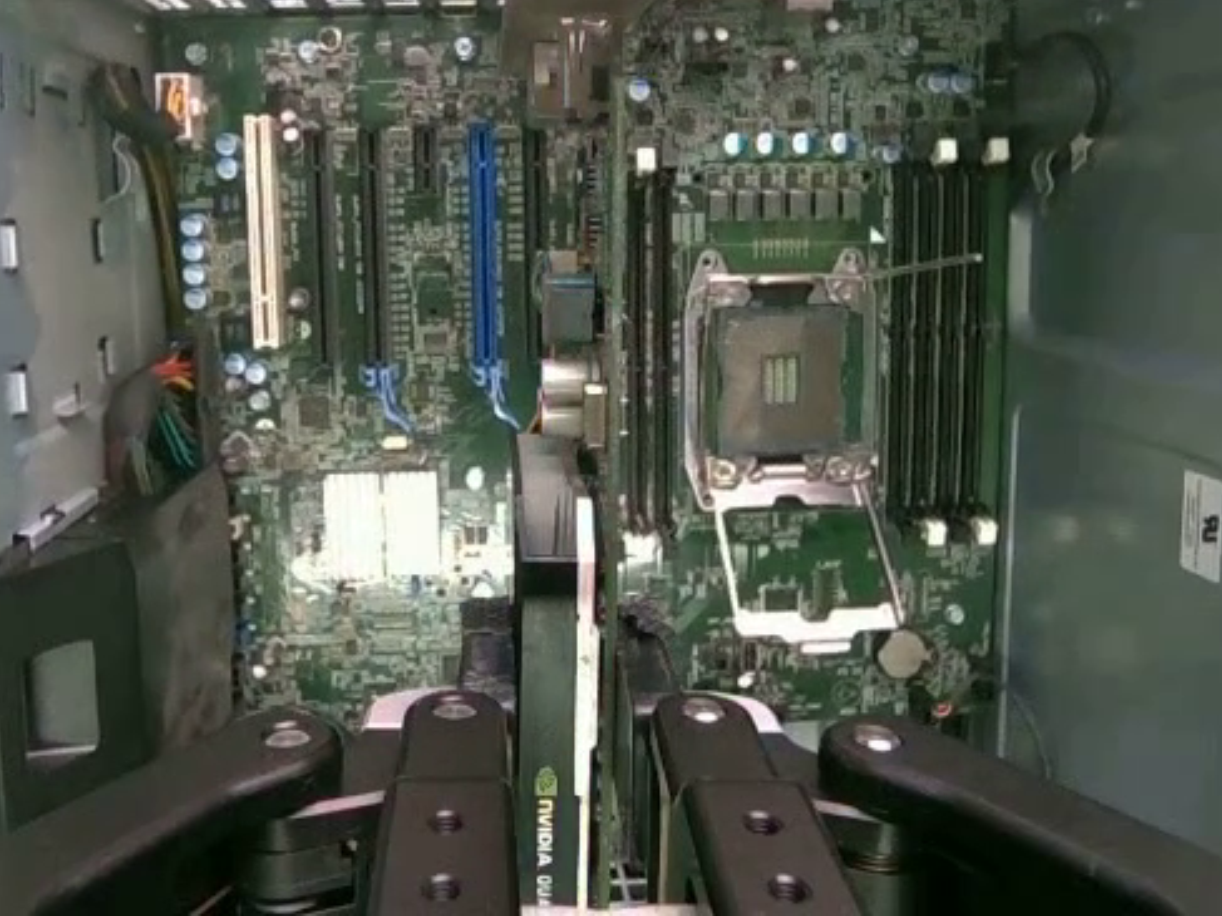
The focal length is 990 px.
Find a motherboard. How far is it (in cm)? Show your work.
Pixel: (726, 274)
Endpoints: (199, 341), (999, 326)
Span in the image = sqrt((999 - 199)**2 + (341 - 326)**2) = 800 px
Physical span ~ 31.0 cm
Depth = focal length * physical span / span in the image = 990 * 31.0 / 800 = 38.4 cm
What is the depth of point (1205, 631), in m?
0.277
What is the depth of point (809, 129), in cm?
37.7
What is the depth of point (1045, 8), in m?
0.350
